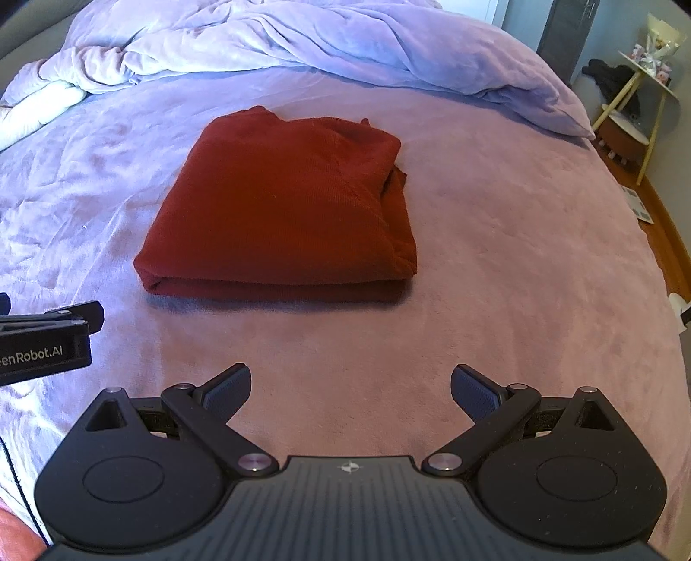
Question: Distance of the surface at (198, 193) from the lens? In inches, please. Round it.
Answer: It's 10 in away.

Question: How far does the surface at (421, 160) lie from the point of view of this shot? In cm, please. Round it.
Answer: Roughly 37 cm.

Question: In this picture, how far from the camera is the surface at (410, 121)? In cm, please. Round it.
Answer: I'd say 42 cm.

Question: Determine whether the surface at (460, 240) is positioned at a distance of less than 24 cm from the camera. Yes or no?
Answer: no

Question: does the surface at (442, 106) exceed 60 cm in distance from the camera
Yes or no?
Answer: no

